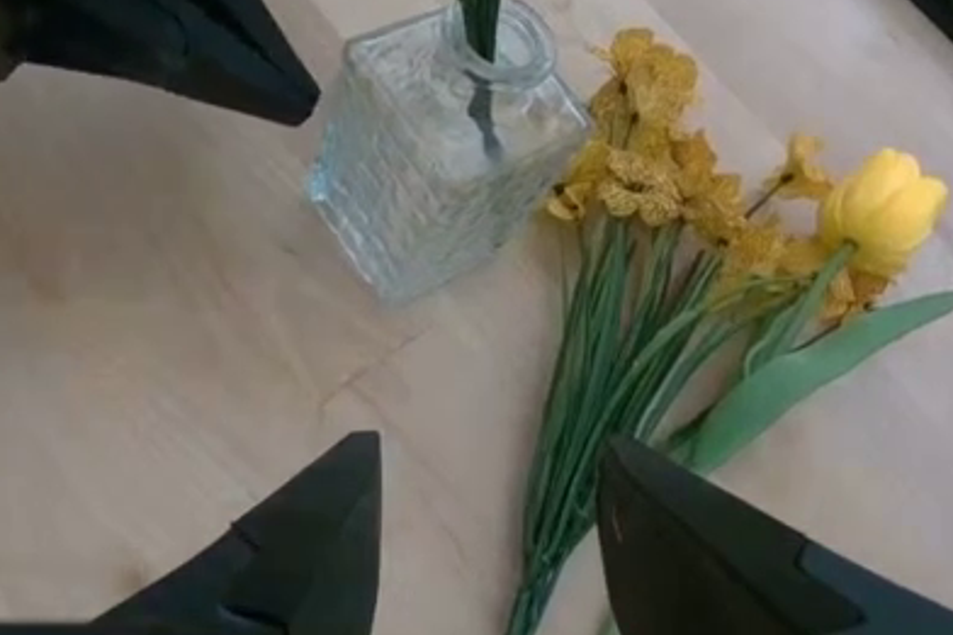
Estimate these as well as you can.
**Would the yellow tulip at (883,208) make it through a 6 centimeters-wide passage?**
Yep

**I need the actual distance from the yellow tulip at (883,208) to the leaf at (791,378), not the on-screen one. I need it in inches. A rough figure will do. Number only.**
3

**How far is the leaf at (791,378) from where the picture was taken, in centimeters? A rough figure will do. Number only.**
26

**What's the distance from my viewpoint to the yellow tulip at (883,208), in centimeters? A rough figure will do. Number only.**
28

